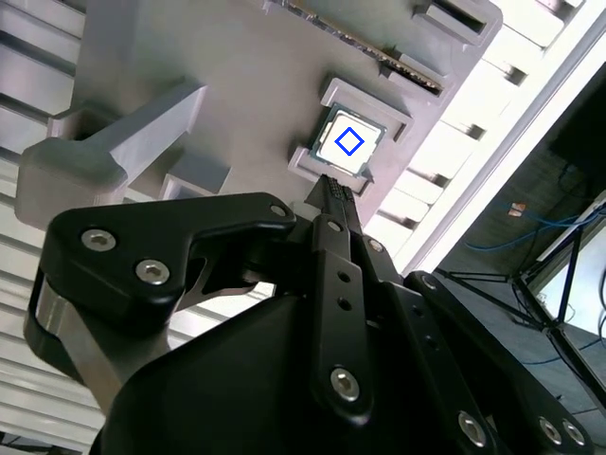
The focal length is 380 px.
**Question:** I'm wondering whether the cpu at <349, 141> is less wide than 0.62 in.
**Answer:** no

